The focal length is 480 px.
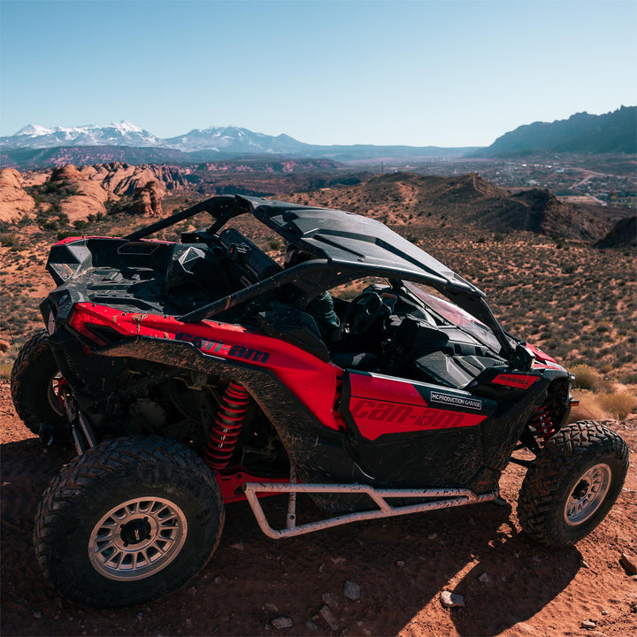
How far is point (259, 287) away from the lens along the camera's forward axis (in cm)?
285

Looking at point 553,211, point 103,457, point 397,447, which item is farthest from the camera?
point 553,211

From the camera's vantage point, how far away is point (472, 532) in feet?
13.4

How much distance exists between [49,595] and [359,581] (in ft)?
6.37

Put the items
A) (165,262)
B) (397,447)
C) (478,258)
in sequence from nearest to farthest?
(397,447) < (165,262) < (478,258)

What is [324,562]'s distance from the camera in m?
3.44

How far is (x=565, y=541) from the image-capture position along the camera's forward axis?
399cm

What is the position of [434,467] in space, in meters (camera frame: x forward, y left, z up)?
(3.48, -0.84, -1.08)

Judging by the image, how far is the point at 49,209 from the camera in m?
32.3

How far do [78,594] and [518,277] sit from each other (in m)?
27.3

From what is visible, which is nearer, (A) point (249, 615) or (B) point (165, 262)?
(A) point (249, 615)

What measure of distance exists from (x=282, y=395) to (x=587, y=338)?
50.0 feet

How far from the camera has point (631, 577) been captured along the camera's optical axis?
12.9 ft

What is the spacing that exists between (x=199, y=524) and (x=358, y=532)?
4.82ft

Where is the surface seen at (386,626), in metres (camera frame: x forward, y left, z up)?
(3.03, -0.43, -1.94)

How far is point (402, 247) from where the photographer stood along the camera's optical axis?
11.3 feet

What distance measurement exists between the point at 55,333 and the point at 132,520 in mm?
1185

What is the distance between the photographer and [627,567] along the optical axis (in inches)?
158

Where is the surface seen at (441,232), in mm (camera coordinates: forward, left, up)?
(43719, -11211, 7836)

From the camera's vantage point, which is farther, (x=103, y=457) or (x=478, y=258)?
(x=478, y=258)

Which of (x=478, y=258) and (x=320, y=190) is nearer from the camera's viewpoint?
(x=478, y=258)

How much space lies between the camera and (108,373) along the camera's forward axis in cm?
303

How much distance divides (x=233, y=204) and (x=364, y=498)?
8.83ft
